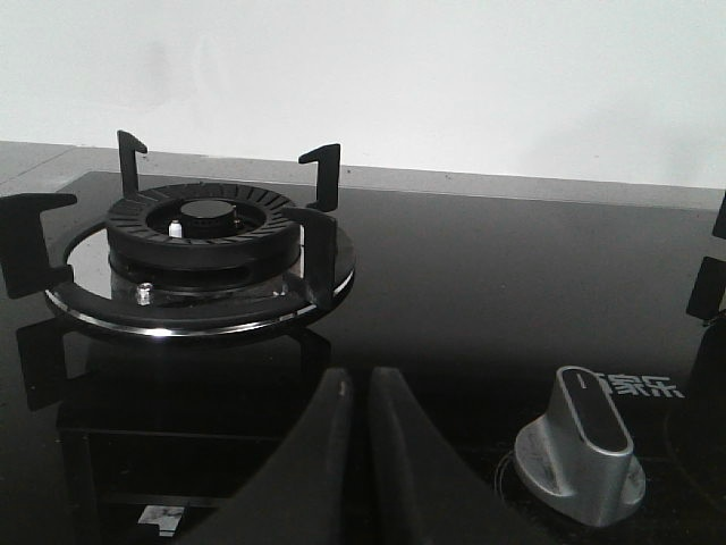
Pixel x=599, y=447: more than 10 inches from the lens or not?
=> nope
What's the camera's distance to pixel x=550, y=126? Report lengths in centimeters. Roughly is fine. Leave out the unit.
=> 57
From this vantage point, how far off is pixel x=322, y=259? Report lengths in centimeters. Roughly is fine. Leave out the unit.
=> 28
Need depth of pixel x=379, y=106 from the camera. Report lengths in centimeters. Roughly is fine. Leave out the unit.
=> 56
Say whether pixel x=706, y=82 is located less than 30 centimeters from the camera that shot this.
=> nope
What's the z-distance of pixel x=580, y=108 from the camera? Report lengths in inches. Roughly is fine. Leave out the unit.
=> 22
